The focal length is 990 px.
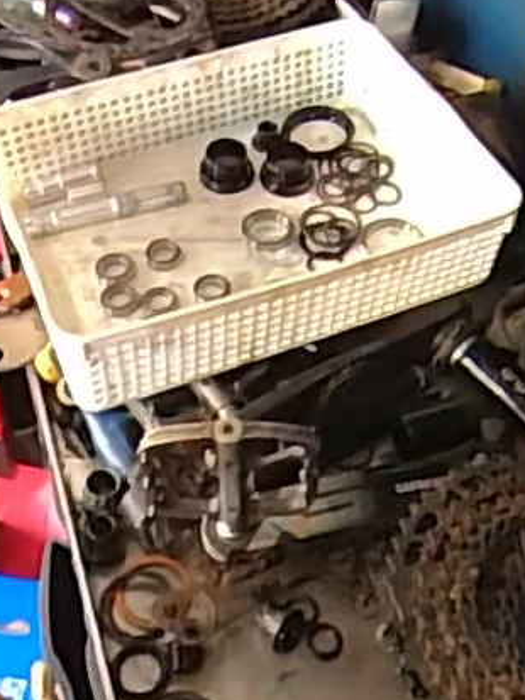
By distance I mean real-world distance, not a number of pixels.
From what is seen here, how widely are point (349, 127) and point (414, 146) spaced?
2.21 inches

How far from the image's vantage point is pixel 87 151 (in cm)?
77.8

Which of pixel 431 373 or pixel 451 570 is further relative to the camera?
pixel 431 373

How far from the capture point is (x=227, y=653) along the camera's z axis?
608 millimetres

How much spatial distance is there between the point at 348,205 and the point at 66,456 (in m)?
0.28

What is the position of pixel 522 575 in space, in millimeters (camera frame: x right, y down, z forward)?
(151, 128, 605)

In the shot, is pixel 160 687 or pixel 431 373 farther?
pixel 431 373

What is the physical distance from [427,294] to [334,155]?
0.17 meters

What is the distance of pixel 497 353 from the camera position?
708mm

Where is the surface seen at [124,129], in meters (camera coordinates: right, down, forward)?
(-0.110, -0.176, 0.776)

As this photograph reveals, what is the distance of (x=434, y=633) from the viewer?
0.59m

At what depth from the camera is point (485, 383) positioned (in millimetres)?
700

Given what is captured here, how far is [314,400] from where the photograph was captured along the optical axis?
0.66m

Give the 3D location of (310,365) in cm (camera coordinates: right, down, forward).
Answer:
(3.3, 0.9, 69.1)

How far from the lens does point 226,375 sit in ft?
2.22

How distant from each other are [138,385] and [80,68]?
0.967ft

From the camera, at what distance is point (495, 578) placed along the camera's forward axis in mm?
603

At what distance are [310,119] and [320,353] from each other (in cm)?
23.1

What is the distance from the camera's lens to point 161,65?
74.9 centimetres

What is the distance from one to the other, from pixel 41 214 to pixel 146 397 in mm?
187
